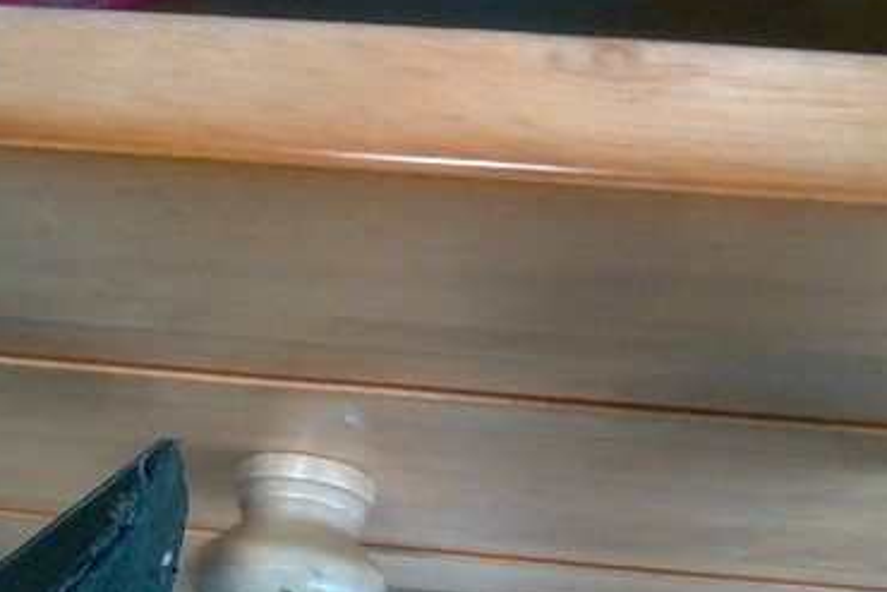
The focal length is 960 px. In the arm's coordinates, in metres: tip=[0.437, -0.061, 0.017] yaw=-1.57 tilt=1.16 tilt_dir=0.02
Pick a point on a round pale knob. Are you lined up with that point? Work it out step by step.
Round pale knob: at (291, 545)
Going straight down, the gripper lands at: (555, 465)
Error right in the image: about -0.028 m
Error up in the image: about -0.006 m
Image right, in the arm's axes = (cos(yaw), sin(yaw)) = (cos(-1.57), sin(-1.57)) = (0.001, -1.000)
Image up, in the arm's axes = (-sin(yaw), cos(yaw)) = (1.000, 0.001)
Move = error right * image right + error up * image up = -0.028 * (0.001, -1.000) + (-0.006) * (1.000, 0.001) = (-0.006, 0.028) m
New position = tip + move = (0.437, -0.061) + (-0.006, 0.028) = (0.431, -0.033) m
Length of the move = sqrt((-0.006)^2 + 0.028^2) = 0.029 m
Lined up (within 0.02 m)? 0.029 >= 0.02, so no
